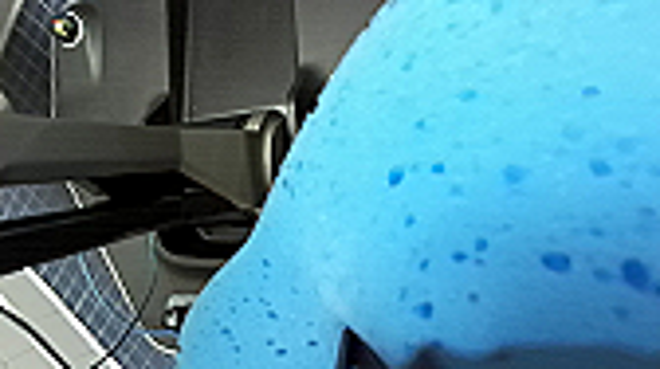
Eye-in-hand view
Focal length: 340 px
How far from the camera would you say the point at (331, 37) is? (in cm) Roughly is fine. Roughly 40 cm.
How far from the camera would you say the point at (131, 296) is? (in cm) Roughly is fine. Roughly 48 cm.
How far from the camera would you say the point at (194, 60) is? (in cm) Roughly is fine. Roughly 50 cm.
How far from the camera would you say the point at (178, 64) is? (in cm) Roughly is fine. Roughly 49 cm.
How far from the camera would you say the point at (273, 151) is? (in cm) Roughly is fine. Roughly 34 cm.
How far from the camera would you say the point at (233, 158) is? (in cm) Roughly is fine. Roughly 30 cm.
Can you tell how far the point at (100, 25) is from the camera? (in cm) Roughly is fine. Roughly 51 cm.
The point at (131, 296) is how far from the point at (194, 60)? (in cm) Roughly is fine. Roughly 35 cm.
